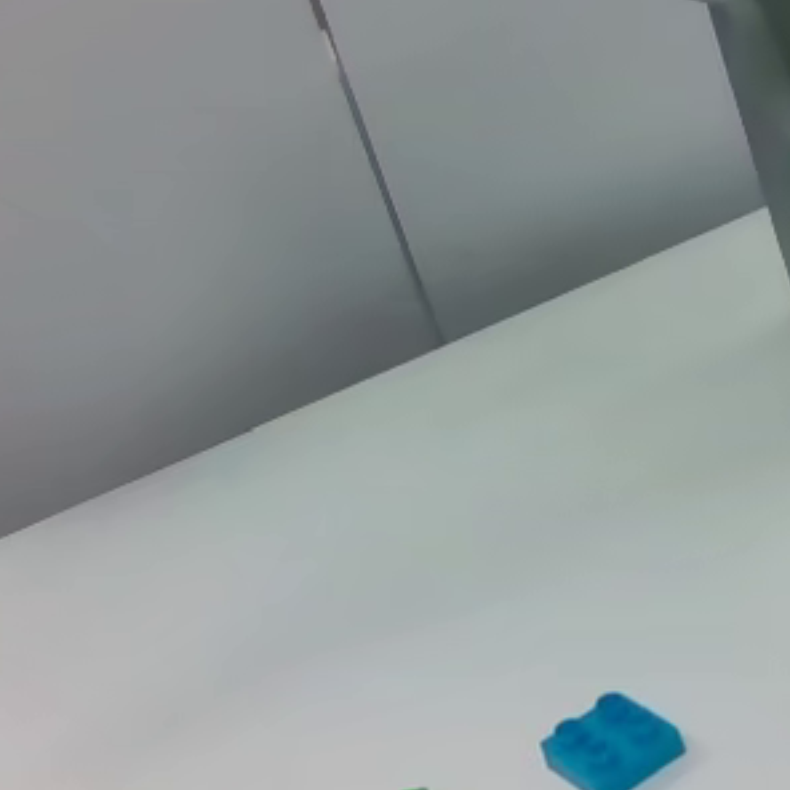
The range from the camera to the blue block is 49.5 cm.
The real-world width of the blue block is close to 3.4 cm.
